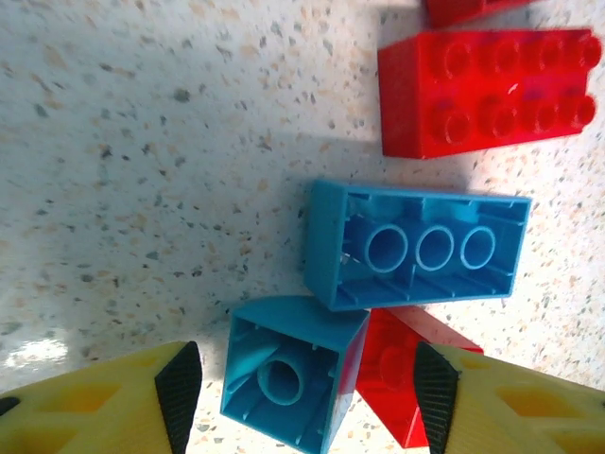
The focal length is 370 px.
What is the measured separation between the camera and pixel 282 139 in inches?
4.04

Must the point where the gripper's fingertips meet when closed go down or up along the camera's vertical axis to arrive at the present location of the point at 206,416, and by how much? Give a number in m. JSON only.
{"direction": "down", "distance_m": 0.025}

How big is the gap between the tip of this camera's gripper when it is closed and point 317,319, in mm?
12

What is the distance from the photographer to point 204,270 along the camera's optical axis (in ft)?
0.337

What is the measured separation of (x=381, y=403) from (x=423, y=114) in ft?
0.283

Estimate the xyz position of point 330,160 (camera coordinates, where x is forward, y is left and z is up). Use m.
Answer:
(0.109, -0.008, 0.020)

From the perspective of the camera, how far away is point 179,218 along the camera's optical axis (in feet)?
0.319

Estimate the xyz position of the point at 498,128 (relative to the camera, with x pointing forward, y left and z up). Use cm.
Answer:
(10.4, -5.6, 2.8)

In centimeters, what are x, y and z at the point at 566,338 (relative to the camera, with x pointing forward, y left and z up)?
(17.0, -12.4, -5.2)

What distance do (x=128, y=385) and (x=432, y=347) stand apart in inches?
2.53

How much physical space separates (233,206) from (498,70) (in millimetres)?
81

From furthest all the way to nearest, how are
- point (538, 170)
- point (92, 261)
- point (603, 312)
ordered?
point (603, 312) → point (538, 170) → point (92, 261)

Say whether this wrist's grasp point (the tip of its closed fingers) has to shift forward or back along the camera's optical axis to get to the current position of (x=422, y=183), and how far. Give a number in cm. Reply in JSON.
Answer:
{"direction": "forward", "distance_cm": 2.9}

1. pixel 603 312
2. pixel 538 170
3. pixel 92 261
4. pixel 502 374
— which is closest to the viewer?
pixel 502 374

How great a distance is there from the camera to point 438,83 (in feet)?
0.312

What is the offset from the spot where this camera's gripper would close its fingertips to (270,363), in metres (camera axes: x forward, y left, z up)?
(0.005, 0.010, -0.002)

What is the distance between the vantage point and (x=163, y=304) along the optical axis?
0.330ft

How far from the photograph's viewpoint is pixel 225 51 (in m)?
0.092

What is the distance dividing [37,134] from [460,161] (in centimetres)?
12.3

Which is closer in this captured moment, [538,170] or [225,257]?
[225,257]

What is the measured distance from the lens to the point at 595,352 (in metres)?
0.181

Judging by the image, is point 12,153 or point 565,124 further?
point 565,124

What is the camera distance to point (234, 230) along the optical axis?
10.3cm

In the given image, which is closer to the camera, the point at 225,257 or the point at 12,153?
the point at 12,153

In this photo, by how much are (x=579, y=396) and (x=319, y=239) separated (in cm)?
6.2

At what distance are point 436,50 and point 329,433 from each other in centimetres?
10.0

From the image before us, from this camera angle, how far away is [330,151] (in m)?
0.108
